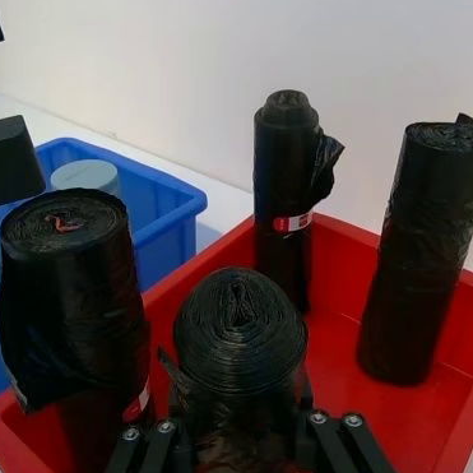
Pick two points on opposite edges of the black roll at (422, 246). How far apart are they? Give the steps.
Real size ≈ 4.3 cm
Opposite edges: (381, 237), (464, 257)
Size in pixels = √((464 - 381)² + (257 - 237)²) = 85 px
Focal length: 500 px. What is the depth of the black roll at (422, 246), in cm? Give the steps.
Distance = focal length · real size / size in pixels = 500 · 4.3 / 85 = 25.3 cm
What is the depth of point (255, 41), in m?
0.438
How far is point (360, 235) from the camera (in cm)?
33.7
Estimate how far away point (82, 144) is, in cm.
45.5
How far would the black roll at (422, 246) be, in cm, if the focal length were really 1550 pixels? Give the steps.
Distance = focal length · real size / size in pixels = 1550 · 4.3 / 85 = 78.4 cm
